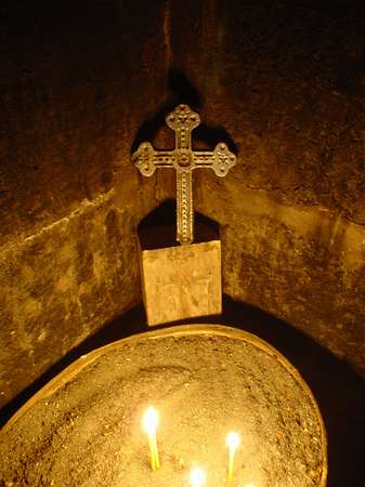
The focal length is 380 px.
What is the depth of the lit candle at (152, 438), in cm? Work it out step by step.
Edge pixels: (152, 406), (153, 470)
Actual size: about 36.4 cm
Apparent size = sqrt((153 - 152)^2 + (470 - 406)^2) = 64 px
Distance from the camera = focal length * actual size / apparent size = 380 * 36.4 / 64 = 216.1 cm
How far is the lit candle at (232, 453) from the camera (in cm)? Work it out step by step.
Edge pixels: (231, 431), (231, 483)
Actual size: about 28.5 cm
Apparent size = 483 - 431 = 52 px
Distance from the camera = focal length * actual size / apparent size = 380 * 28.5 / 52 = 208.3 cm
